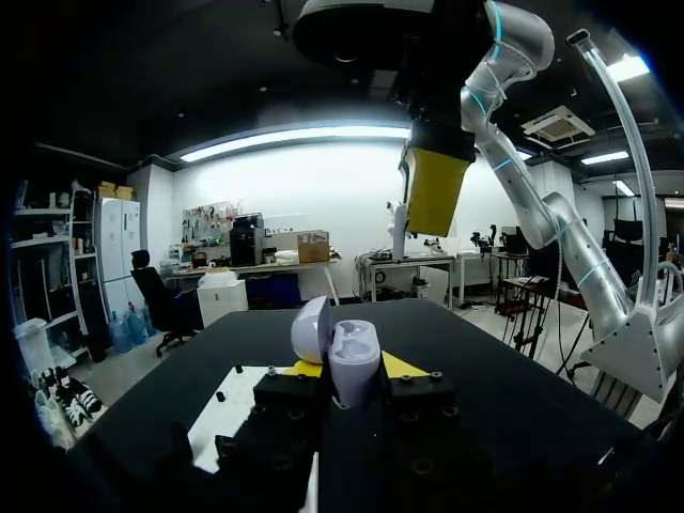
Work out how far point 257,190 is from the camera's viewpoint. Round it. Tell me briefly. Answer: From the lens, point 257,190 is about 2.9m away.
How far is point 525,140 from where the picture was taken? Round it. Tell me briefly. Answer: The camera sees point 525,140 at a depth of 2.6m.
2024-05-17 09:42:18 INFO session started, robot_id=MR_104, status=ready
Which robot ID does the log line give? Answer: Robot ID MR_104
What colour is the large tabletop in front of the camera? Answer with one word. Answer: Black
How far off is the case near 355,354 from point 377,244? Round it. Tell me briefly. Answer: Measured point to point, point 377,244 and the case near 355,354 are 3.1m apart.
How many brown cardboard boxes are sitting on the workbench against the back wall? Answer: There is one brown cardboard box on the workbench.
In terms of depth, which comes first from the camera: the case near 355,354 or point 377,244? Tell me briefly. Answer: Of the case near 355,354 and point 377,244, nearest the camera position is the case near 355,354.
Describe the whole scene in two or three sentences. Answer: A wide-angle view shows a lab or workshop with a dark table in the foreground, where a small white rounded object sits near the black gripper parts. A silver robot arm with light blue bands rises on the right. Behind are cluttered workbenches, shelves, an office chair and a white wall under a dark ceiling.
